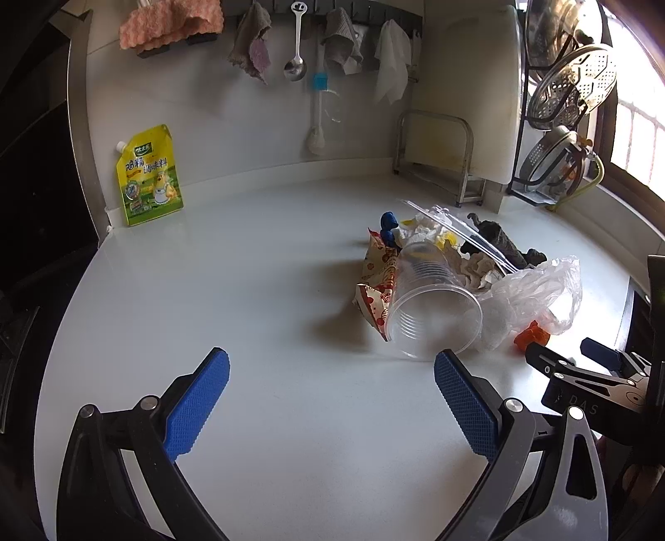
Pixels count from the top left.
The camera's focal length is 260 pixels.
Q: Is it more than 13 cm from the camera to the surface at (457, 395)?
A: no
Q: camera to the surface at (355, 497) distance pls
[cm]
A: ~10.5 cm
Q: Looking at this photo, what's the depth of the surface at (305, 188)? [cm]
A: ~47.4 cm
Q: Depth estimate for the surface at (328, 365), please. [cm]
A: ~17.9 cm
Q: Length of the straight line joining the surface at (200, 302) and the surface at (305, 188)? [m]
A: ~0.326 m
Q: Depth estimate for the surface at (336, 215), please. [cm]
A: ~37.7 cm
